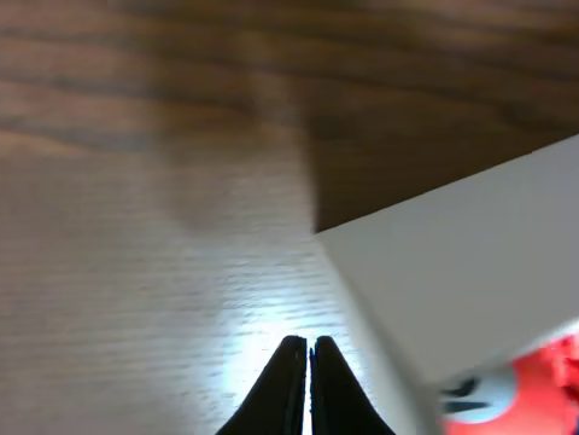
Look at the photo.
point <244, 86> z distance from camera (mm): 147
point <382, 163> camera distance (mm): 160
point <370, 212> observed depth (mm): 163
lens-to-point <469, 92> distance (mm): 158
